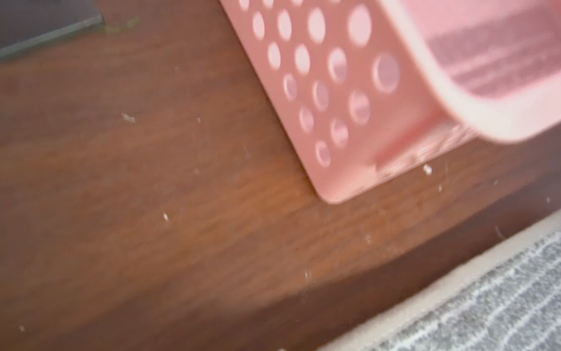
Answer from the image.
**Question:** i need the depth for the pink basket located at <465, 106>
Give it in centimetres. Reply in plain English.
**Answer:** The depth at the pink basket located at <465, 106> is 7.7cm.

